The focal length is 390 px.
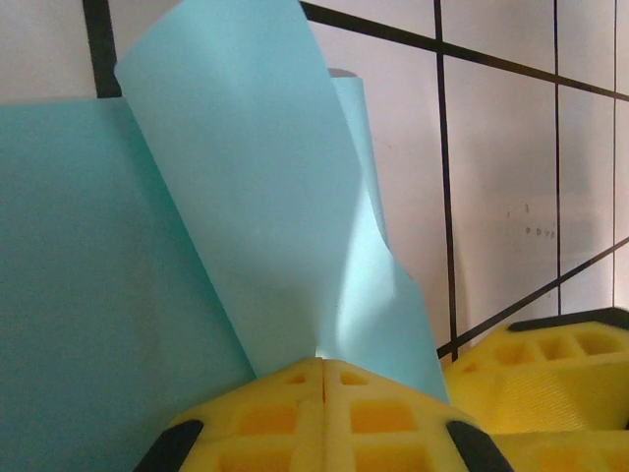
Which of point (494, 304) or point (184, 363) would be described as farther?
point (494, 304)

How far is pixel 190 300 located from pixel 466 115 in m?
0.113

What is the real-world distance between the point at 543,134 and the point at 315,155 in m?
0.148

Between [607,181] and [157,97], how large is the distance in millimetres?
281

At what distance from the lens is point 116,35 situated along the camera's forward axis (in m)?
0.065

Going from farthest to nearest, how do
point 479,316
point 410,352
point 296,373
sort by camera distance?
1. point 479,316
2. point 410,352
3. point 296,373

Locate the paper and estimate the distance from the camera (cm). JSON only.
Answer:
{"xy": [265, 197], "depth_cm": 7.5}

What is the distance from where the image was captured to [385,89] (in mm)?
109

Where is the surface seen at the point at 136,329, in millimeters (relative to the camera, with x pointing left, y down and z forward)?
(32, 16, 69)

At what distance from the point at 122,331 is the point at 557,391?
0.117 meters

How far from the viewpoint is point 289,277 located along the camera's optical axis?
8.2 centimetres

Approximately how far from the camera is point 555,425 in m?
0.115

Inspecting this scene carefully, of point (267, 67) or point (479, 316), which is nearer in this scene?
point (267, 67)

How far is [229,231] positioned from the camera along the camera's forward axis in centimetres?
7.4

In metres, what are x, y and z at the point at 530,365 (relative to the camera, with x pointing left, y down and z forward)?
(-0.065, 0.038, 0.116)

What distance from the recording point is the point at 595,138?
0.743ft

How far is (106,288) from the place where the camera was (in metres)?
0.066

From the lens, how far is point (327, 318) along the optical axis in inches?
3.53
